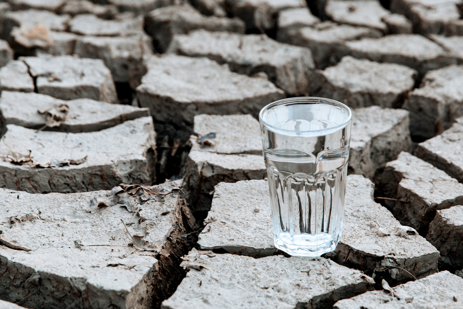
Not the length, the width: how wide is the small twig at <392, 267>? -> Something like 2 mm.
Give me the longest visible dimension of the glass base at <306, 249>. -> It's about 55 mm long.
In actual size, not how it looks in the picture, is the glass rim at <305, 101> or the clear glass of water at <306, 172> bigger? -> Larger one: the clear glass of water.
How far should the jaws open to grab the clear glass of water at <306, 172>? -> It measures about 68 mm.
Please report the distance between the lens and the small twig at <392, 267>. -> It's about 608 mm away.
